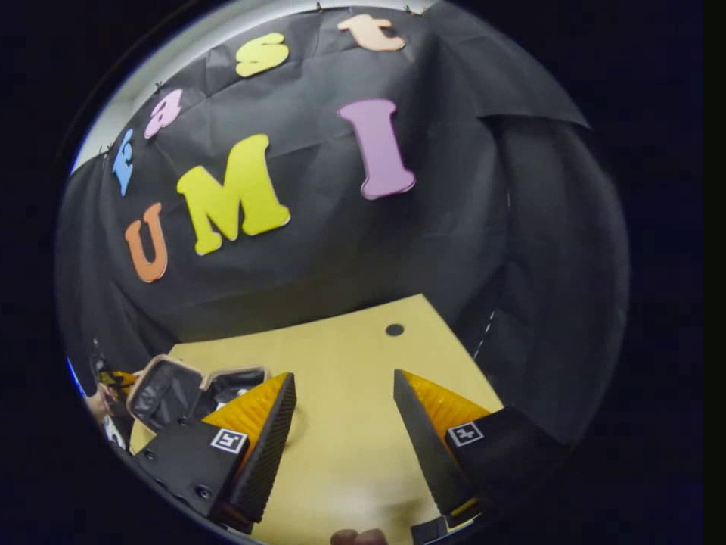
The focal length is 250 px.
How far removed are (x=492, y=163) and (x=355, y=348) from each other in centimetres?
78.4

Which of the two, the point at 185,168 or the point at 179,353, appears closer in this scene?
the point at 185,168

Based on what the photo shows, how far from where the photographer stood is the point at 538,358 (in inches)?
29.29

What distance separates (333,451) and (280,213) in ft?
2.196

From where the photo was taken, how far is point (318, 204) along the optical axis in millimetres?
635

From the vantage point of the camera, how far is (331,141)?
56.2 centimetres

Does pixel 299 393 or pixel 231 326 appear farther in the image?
pixel 231 326

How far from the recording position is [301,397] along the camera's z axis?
0.522 m

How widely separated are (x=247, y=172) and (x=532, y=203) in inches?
33.01

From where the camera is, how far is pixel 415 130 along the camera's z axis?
0.583 meters

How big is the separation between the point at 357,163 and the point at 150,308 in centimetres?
90.8

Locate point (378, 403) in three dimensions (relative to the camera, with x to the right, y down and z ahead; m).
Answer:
(0.041, 0.323, 0.476)

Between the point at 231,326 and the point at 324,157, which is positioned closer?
the point at 324,157

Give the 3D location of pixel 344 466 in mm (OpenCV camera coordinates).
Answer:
(-23, 418, 335)

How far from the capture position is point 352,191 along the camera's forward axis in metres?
0.631

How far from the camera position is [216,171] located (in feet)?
1.820

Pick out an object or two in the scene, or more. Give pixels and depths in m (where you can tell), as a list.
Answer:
- suitcase (170, 390)
- light wooden table (348, 454): 0.362 m

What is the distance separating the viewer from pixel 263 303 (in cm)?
75.6
